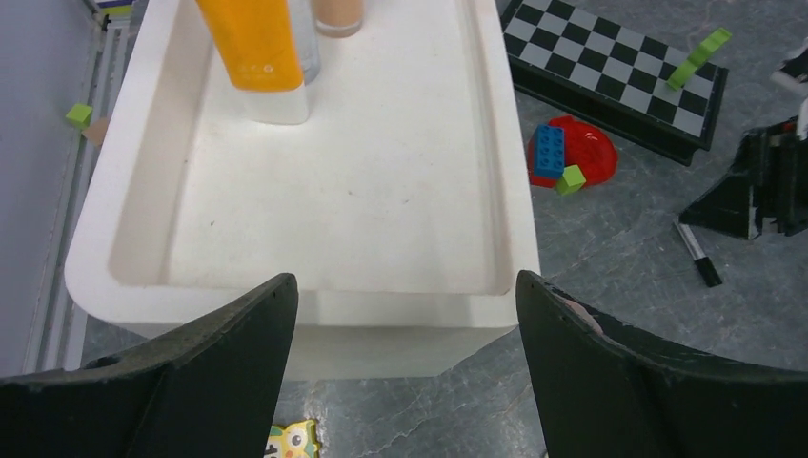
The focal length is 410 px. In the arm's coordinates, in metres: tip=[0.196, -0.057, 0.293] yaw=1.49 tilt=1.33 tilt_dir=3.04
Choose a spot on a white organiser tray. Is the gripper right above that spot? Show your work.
White organiser tray: at (369, 199)
Spot straight below the gripper: (401, 302)
Error right in the picture ≈ -0.016 m
Error up in the picture ≈ 0.060 m
Picture right, in the arm's axes = (cos(yaw), sin(yaw)) = (cos(1.49), sin(1.49)) = (0.081, 0.997)
Picture up, in the arm's axes = (-sin(yaw), cos(yaw)) = (-0.997, 0.081)
Move = error right × picture right + error up × picture up = -0.016 × (0.081, 0.997) + 0.060 × (-0.997, 0.081) = (-0.061, -0.011) m
Target = tip + move = (0.196, -0.057) + (-0.061, -0.011) = (0.135, -0.068) m
Distance to move = √((-0.061)² + (-0.011)²) = 0.062 m
Lined up (within 0.02 m)? 0.062 ≥ 0.02, so no
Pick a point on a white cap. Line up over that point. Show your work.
White cap: at (273, 107)
Spot straight below the gripper: (401, 302)
Error right in the picture ≈ -0.068 m
Error up in the picture ≈ 0.104 m
Picture right, in the arm's axes = (cos(yaw), sin(yaw)) = (cos(1.49), sin(1.49)) = (0.081, 0.997)
Picture up, in the arm's axes = (-sin(yaw), cos(yaw)) = (-0.997, 0.081)
Move = error right × picture right + error up × picture up = -0.068 × (0.081, 0.997) + 0.104 × (-0.997, 0.081) = (-0.109, -0.059) m
Target = tip + move = (0.196, -0.057) + (-0.109, -0.059) = (0.087, -0.116) m
Distance to move = √((-0.109)² + (-0.059)²) = 0.124 m
Lined up to begin with (within 0.02 m)? 0.124 ≥ 0.02, so no
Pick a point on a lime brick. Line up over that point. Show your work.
Lime brick: at (571, 181)
Spot straight below the gripper: (401, 302)
Error right in the picture ≈ 0.213 m
Error up in the picture ≈ 0.212 m
Picture right, in the arm's axes = (cos(yaw), sin(yaw)) = (cos(1.49), sin(1.49)) = (0.081, 0.997)
Picture up, in the arm's axes = (-sin(yaw), cos(yaw)) = (-0.997, 0.081)
Move = error right × picture right + error up × picture up = 0.213 × (0.081, 0.997) + 0.212 × (-0.997, 0.081) = (-0.194, 0.230) m
Target = tip + move = (0.196, -0.057) + (-0.194, 0.230) = (0.002, 0.173) m
Distance to move = √((-0.194)² + 0.230²) = 0.301 m
Lined up to begin with (within 0.02 m)? 0.301 ≥ 0.02, so no
